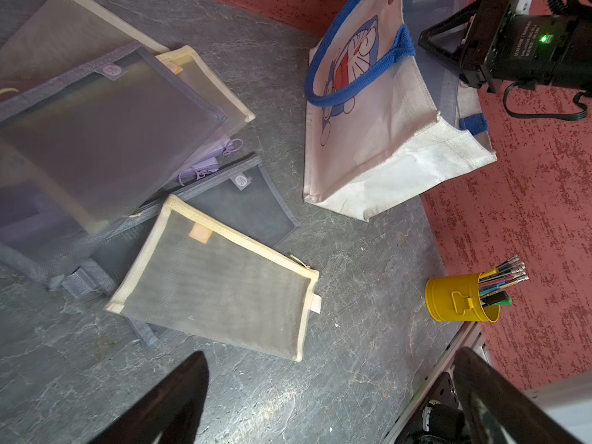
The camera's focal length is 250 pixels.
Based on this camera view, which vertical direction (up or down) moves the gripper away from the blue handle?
down
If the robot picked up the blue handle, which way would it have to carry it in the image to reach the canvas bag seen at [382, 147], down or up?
down
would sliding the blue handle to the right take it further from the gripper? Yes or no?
yes
